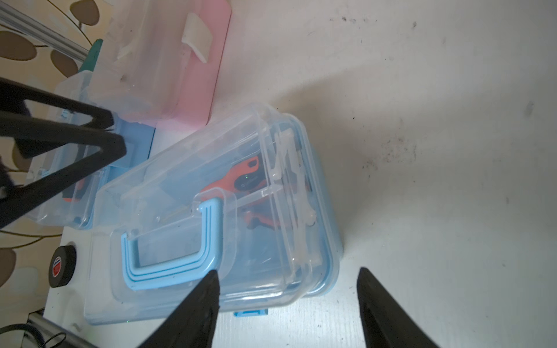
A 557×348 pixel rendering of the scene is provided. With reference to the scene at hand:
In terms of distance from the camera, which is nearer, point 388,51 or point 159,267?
point 159,267

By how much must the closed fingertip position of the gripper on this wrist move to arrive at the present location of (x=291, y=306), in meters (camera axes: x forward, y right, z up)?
(0.136, 0.013, -0.099)

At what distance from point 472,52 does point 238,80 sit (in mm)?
314

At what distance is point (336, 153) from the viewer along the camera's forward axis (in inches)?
9.63

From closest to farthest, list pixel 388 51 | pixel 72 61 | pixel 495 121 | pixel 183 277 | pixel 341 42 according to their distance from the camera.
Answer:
pixel 183 277
pixel 495 121
pixel 388 51
pixel 341 42
pixel 72 61

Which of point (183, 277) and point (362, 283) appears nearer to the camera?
point (362, 283)

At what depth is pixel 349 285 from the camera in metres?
0.21

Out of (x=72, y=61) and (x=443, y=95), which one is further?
(x=72, y=61)

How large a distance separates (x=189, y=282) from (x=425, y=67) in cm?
32.0

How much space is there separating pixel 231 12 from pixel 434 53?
1.227ft

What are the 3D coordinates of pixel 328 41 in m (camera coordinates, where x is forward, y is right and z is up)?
(0.283, 0.071, 0.177)

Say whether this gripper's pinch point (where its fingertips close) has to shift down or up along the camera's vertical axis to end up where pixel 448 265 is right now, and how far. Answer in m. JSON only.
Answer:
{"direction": "down", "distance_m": 0.030}

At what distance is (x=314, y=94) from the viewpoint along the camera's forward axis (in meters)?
0.27

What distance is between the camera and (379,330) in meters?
0.07

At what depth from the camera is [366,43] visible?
0.844 feet

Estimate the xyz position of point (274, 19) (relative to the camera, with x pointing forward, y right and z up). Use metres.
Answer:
(0.340, -0.010, 0.247)

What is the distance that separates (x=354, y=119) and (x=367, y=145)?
0.114 feet

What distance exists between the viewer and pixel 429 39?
0.741 ft

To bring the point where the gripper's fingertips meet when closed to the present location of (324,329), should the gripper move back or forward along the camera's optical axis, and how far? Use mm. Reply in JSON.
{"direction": "forward", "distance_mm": 117}

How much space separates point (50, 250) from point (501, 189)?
3.237 ft

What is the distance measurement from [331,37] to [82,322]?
0.69m

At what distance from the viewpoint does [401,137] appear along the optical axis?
21.7 centimetres

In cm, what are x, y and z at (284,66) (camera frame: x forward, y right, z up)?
(30.8, 0.7, 15.5)

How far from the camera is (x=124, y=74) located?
0.886ft

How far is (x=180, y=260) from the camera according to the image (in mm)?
157

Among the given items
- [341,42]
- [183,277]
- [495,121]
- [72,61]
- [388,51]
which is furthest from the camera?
[72,61]

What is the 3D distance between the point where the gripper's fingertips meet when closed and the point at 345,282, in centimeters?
15.0
